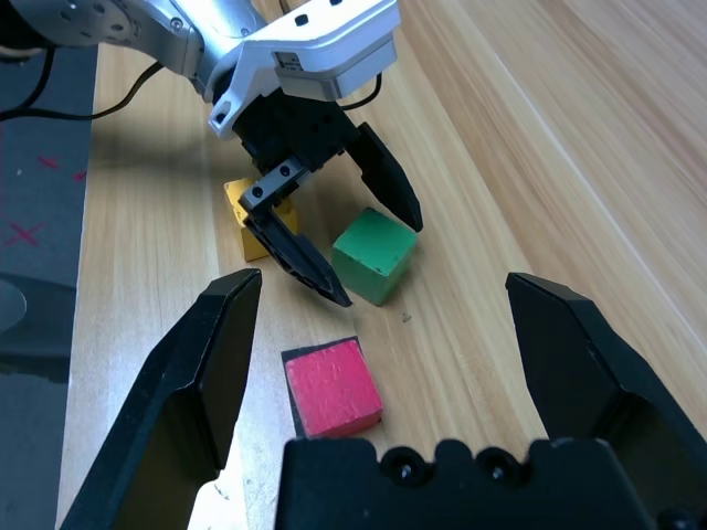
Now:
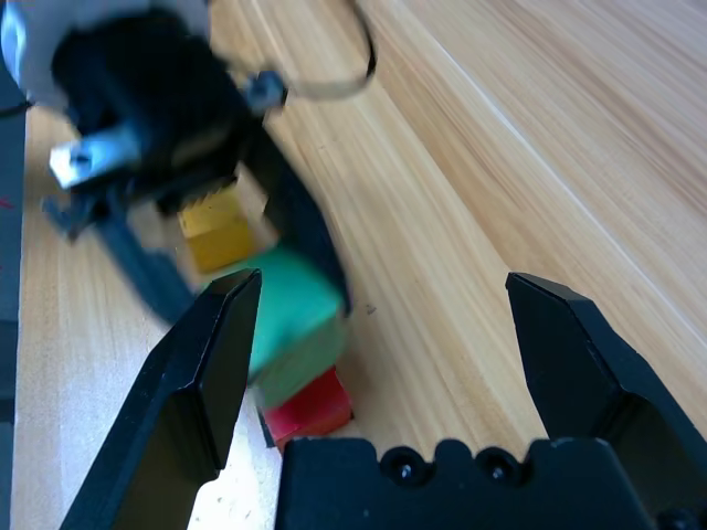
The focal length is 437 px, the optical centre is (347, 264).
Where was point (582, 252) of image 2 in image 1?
[621, 286]
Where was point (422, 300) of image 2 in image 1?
[457, 315]
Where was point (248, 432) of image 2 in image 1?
[279, 422]
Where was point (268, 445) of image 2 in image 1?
[298, 436]
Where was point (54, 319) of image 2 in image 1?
[108, 292]
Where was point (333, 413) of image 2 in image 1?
[364, 415]
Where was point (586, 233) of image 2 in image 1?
[627, 267]
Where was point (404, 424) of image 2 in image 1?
[429, 434]
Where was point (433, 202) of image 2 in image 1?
[477, 219]
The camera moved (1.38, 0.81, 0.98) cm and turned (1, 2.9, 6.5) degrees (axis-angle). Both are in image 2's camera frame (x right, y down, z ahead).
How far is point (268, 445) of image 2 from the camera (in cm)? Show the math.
Match in image 1: (298, 436)
Lens distortion: small
Without the rotation = (298, 436) rotated by (-1, -2.9, -6.5) degrees = (296, 452)
Shift in x = 296 - 268 = 28 px
Pixels from centre = 296 - 347 = -51 px
Depth = (focal length * move right - pixels from centre * move ahead) / shift = (437 * 1.38 - (-51) * 0.98) / 28 = (603.06 - (-49.98)) / 28 = 653.04 / 28 = 23.3 cm
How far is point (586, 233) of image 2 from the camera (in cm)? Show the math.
Match in image 1: (627, 267)
Lens distortion: small
Without the rotation = (627, 267) rotated by (-1, -2.9, -6.5) degrees = (596, 245)
Shift in y = 245 - 233 = 12 px
Pixels from centre = 245 - 264 = -19 px
Depth = (focal length * move down - pixels from centre * move ahead) / shift = (437 * 0.81 - (-19) * 0.98) / 12 = (353.97 - (-18.62)) / 12 = 372.59 / 12 = 31.0 cm
